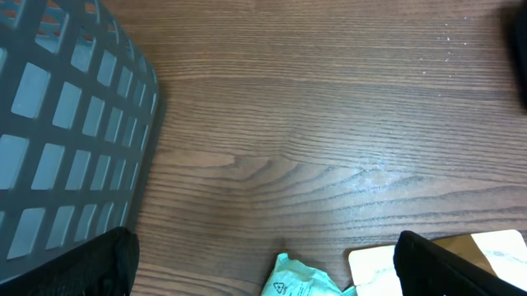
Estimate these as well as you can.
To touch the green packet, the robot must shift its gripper 30 millimeters right, 135 millimeters down and 89 millimeters forward.
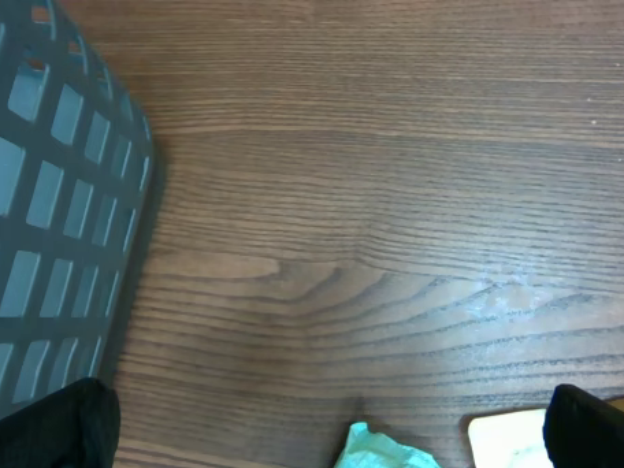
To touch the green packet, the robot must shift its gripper 30 millimeters right, 135 millimeters down and 89 millimeters forward.
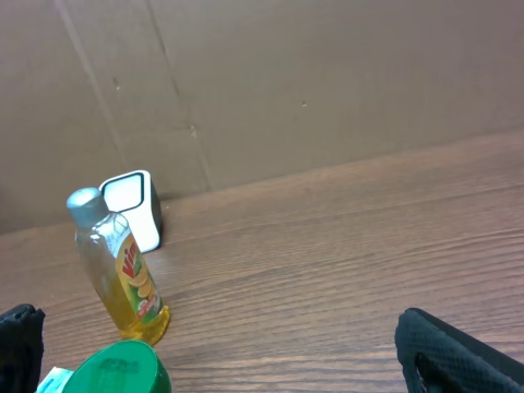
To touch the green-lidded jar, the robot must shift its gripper 68 millimeters left, 126 millimeters down and 87 millimeters forward.
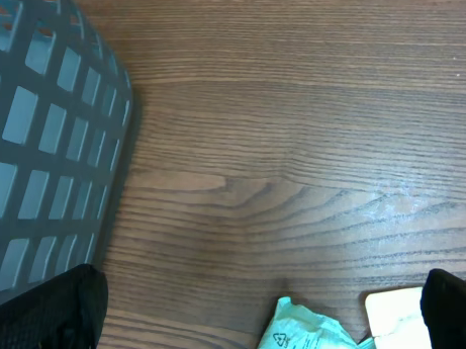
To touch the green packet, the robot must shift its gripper 30 millimeters right, 135 millimeters down and 89 millimeters forward.
